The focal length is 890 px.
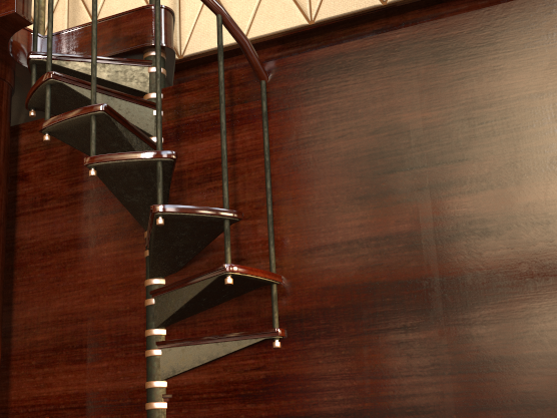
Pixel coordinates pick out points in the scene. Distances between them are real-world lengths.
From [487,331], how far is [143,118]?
134 cm

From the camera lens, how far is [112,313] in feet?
9.74

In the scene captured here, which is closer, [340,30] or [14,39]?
[14,39]

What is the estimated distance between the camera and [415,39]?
2.79 m

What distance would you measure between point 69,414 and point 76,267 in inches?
19.8

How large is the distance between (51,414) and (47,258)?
0.55m

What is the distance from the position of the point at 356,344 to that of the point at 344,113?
721 millimetres

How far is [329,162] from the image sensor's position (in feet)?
9.18

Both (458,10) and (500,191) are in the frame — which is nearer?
(500,191)

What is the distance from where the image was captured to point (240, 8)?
12.3 ft

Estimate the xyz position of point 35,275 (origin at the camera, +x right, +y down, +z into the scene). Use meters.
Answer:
(-0.87, 0.24, 3.14)

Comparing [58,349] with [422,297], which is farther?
[58,349]

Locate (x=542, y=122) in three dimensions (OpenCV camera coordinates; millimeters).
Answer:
(738, -243, 2571)

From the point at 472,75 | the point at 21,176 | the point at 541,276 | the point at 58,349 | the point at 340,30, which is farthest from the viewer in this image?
the point at 340,30

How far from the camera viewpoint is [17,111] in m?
3.58

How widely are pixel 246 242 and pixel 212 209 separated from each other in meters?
0.27

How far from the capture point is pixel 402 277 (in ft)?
8.58

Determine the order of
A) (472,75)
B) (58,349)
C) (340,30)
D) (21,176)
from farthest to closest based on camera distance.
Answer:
(340,30) > (21,176) > (58,349) > (472,75)

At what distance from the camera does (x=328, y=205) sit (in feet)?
9.06

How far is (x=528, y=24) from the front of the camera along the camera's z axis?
2.66 m

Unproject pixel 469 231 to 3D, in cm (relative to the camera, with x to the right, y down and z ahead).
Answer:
(54, 6, 257)

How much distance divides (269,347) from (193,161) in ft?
2.27

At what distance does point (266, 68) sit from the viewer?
2973mm
